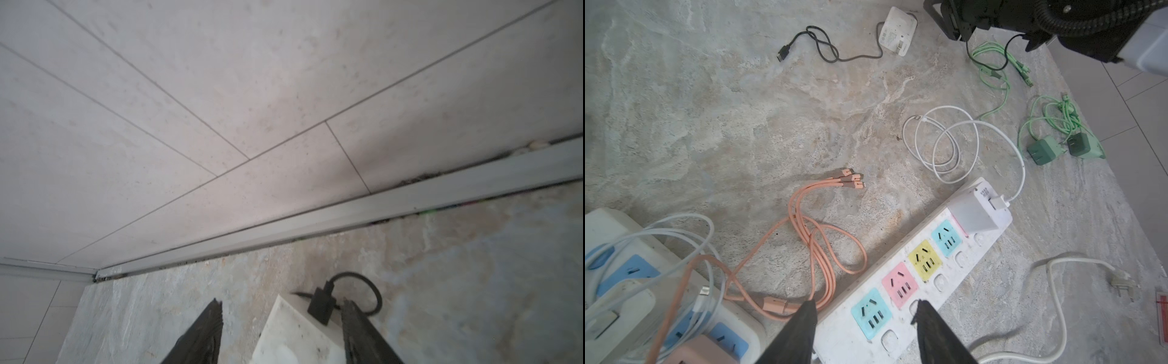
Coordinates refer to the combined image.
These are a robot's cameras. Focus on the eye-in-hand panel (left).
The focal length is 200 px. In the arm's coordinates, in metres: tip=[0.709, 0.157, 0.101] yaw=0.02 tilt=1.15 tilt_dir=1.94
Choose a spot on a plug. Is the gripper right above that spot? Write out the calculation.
Plug: pixel (322, 306)
Going straight down, the gripper lands at: (329, 318)
Offset right in the image ≈ -0.003 m
Offset up in the image ≈ 0.007 m
Image right, in the arm's axes = (cos(yaw), sin(yaw)) = (cos(0.02), sin(0.02)) = (1.000, 0.020)
Image up, in the arm's axes = (-sin(yaw), cos(yaw)) = (-0.020, 1.000)
Move = offset right · image right + offset up · image up = -0.003 · (1.000, 0.020) + 0.007 · (-0.020, 1.000) = (-0.003, 0.007) m
New position = tip + move = (0.709, 0.157) + (-0.003, 0.007) = (0.706, 0.164) m
Distance to move = √((-0.003)² + 0.007²) = 0.008 m
Lined up (within 0.02 m)? 0.008 < 0.02, so yes
